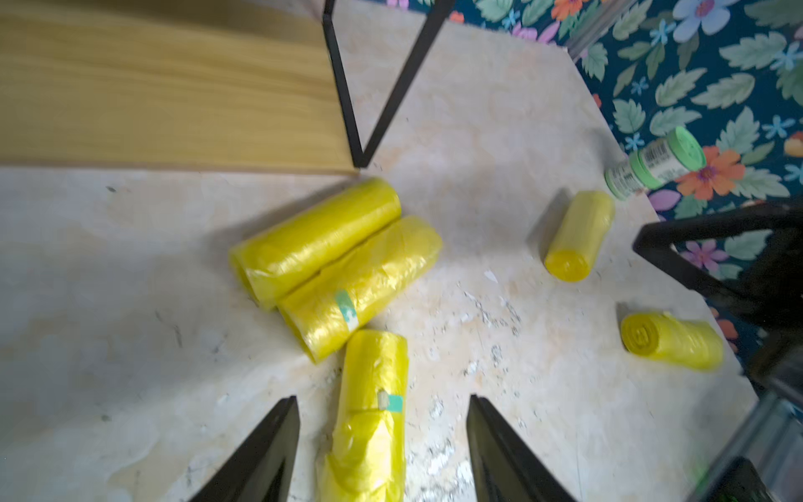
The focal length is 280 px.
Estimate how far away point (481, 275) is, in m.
0.323
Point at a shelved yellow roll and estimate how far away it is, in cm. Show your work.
Pixel: (659, 337)
Edges: (667, 361), (677, 320)
Size in the image = √((677 - 667)² + (361 - 320)²) = 42 px
Real size ≈ 5.1 cm
Distance from the camera = focal length × real size / size in the image = 280 × 5.1 / 42 = 34.0 cm
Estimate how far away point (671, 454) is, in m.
0.340
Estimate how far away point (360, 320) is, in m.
0.211
